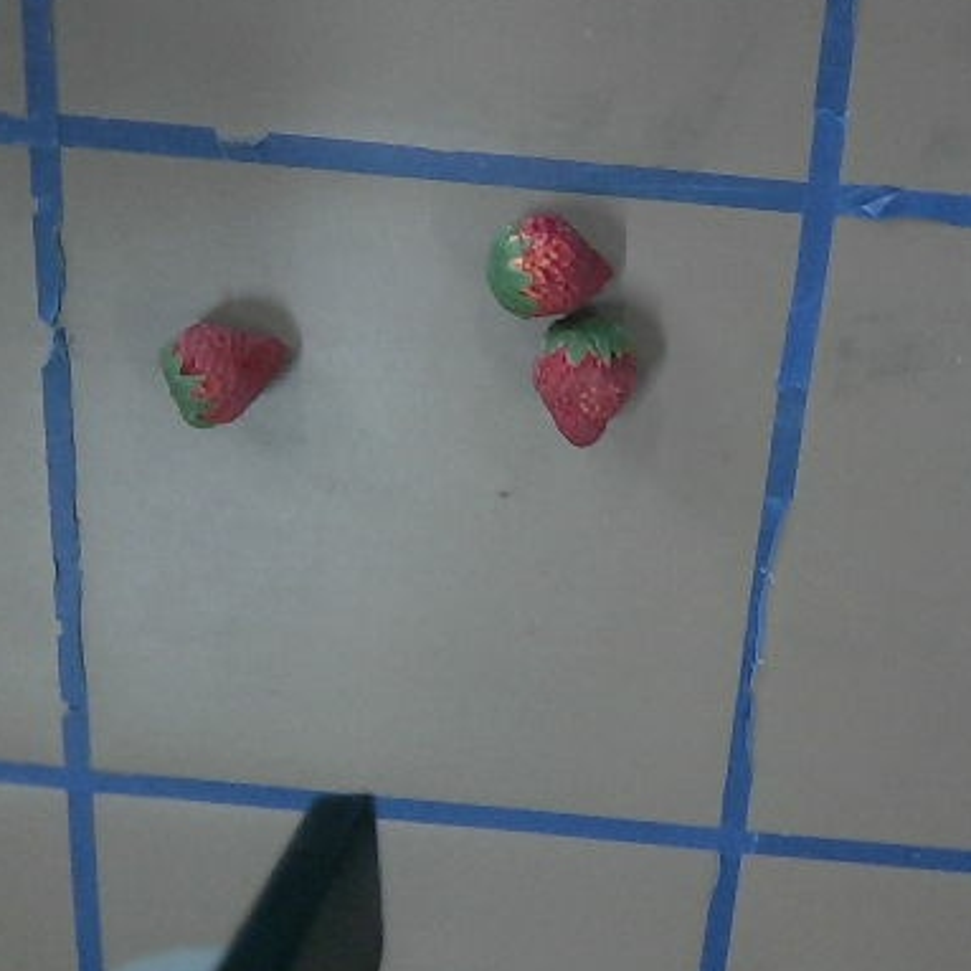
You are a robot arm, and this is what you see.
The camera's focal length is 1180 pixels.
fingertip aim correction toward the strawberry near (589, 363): 3.0 cm to the left; 4.6 cm up
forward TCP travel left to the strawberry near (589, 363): 20.0 cm
